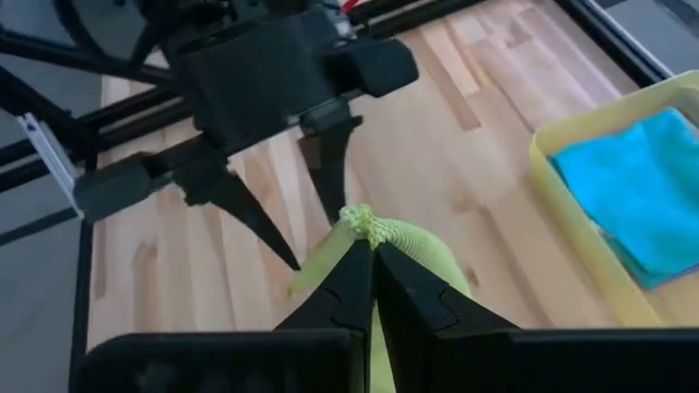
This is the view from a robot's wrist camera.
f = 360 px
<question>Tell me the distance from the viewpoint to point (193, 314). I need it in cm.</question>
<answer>about 40.7 cm</answer>
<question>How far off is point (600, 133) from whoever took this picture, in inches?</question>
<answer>about 14.3 in</answer>
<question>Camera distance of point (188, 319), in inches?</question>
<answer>about 16.0 in</answer>
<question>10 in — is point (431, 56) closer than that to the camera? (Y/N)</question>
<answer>N</answer>
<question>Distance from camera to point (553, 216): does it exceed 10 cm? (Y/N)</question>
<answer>Y</answer>
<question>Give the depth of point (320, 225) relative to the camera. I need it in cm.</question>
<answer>about 42.4 cm</answer>
